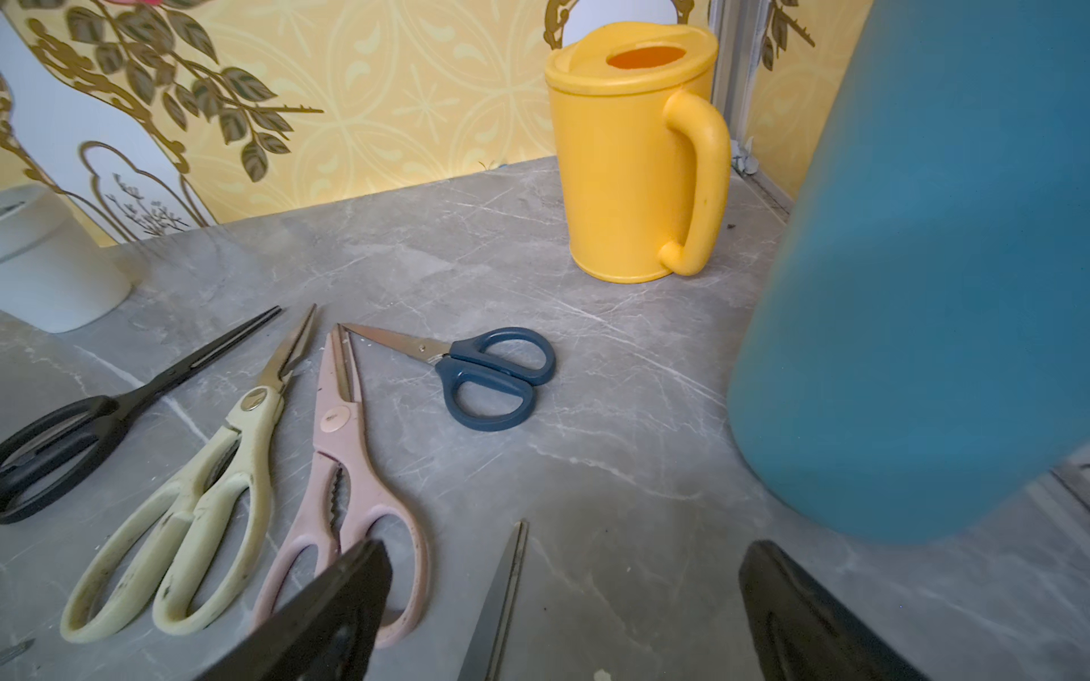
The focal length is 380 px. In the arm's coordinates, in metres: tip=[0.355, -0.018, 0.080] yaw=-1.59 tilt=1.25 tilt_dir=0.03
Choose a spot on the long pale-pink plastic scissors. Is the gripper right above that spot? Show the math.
Long pale-pink plastic scissors: at (338, 410)
Going straight down, the gripper lands at: (582, 627)
Offset right in the picture: about -0.142 m
Offset up in the picture: about 0.103 m
Picture right, in the arm's axes = (cos(yaw), sin(yaw)) = (cos(-1.59), sin(-1.59)) = (-0.019, -1.000)
Picture up, in the arm's axes = (-sin(yaw), cos(yaw)) = (1.000, -0.019)
Move = offset right * picture right + offset up * picture up = -0.142 * (-0.019, -1.000) + 0.103 * (1.000, -0.019) = (0.106, 0.140) m
Goal = tip + move = (0.355, -0.018) + (0.106, 0.140) = (0.461, 0.122) m
Distance to move = sqrt(0.106^2 + 0.140^2) = 0.176 m
Lined up (within 0.02 m)? 0.176 >= 0.02, so no
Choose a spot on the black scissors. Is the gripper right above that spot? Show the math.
Black scissors: at (100, 417)
Going straight down, the gripper lands at: (582, 627)
Offset right in the picture: about -0.307 m
Offset up in the picture: about 0.109 m
Picture right, in the arm's axes = (cos(yaw), sin(yaw)) = (cos(-1.59), sin(-1.59)) = (-0.019, -1.000)
Picture up, in the arm's axes = (-sin(yaw), cos(yaw)) = (1.000, -0.019)
Move = offset right * picture right + offset up * picture up = -0.307 * (-0.019, -1.000) + 0.109 * (1.000, -0.019) = (0.115, 0.305) m
Goal = tip + move = (0.355, -0.018) + (0.115, 0.305) = (0.470, 0.287) m
Distance to move = sqrt(0.115^2 + 0.305^2) = 0.326 m
Lined up (within 0.02 m)? 0.326 >= 0.02, so no
